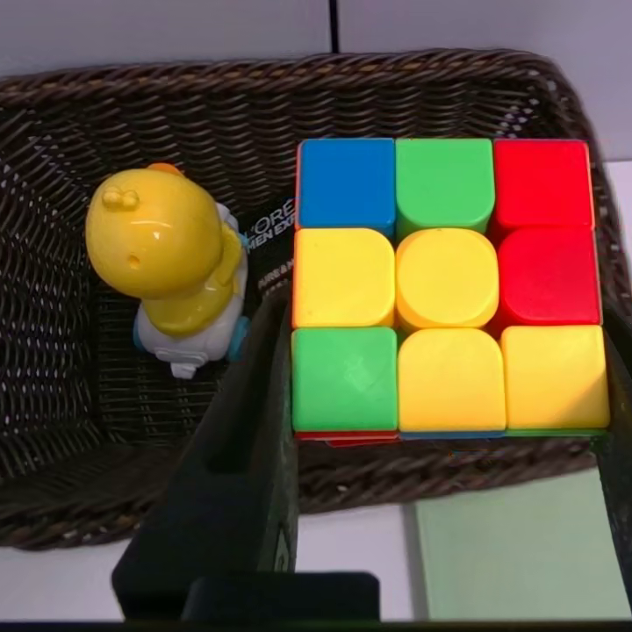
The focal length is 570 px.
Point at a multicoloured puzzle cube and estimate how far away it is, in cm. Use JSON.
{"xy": [446, 284], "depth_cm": 10.9}
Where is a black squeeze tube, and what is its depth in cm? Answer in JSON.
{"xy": [274, 241], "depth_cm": 29.5}
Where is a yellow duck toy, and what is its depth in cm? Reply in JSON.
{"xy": [168, 254], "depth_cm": 21.2}
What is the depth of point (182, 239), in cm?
21.5
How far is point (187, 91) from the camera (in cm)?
25.4
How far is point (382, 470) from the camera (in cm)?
21.5
